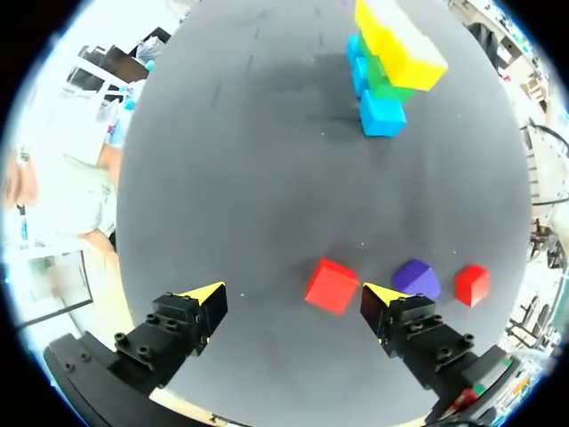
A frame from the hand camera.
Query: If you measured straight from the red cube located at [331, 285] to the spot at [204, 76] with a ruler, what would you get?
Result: The actual distance between the red cube located at [331, 285] and the spot at [204, 76] is close to 26.9 centimeters.
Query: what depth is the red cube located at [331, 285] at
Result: The red cube located at [331, 285] has a depth from the camera of 12.5 centimeters.
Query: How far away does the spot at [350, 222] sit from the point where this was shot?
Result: The spot at [350, 222] has a depth from the camera of 15.0 centimeters.
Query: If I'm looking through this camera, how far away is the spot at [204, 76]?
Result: Seen from the camera, the spot at [204, 76] lies at a depth of 16.7 centimeters.
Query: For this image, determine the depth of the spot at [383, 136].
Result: Seen from the camera, the spot at [383, 136] lies at a depth of 14.4 centimeters.
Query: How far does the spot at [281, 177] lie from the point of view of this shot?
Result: The camera sees the spot at [281, 177] at a depth of 15.7 centimeters.
